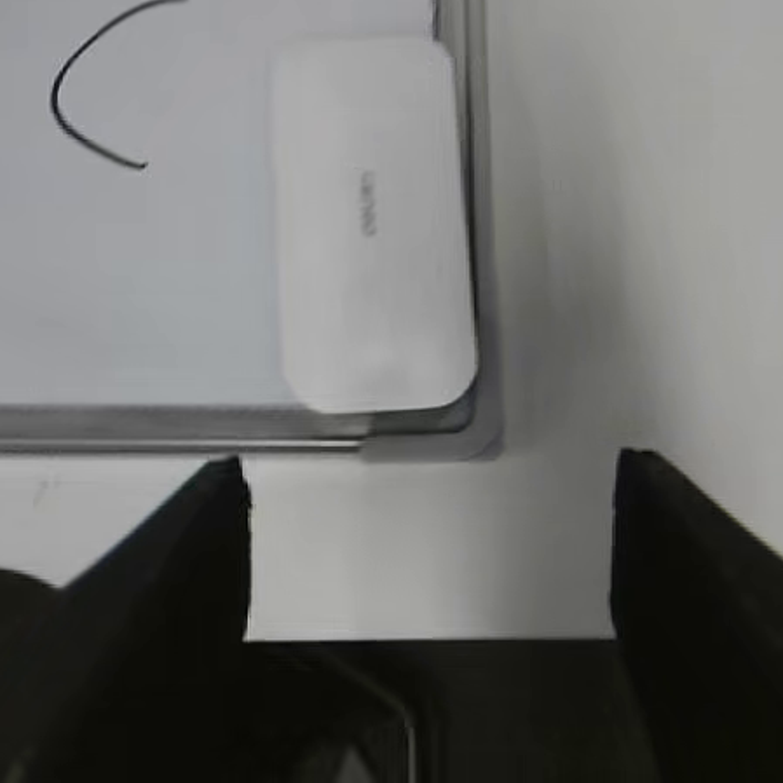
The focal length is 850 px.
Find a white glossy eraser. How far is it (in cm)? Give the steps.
Location: (372, 225)
Endpoints: (277, 231), (464, 220)
Size in pixels = √((464 − 277)² + (231 − 220)²) = 187 px
Actual size ≈ 6.2 cm
Distance = focal length × actual size ÷ size in pixels = 850 × 6.2 ÷ 187 = 28.2 cm
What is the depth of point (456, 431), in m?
0.284
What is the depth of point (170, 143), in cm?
31.8
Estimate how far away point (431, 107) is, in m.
0.289
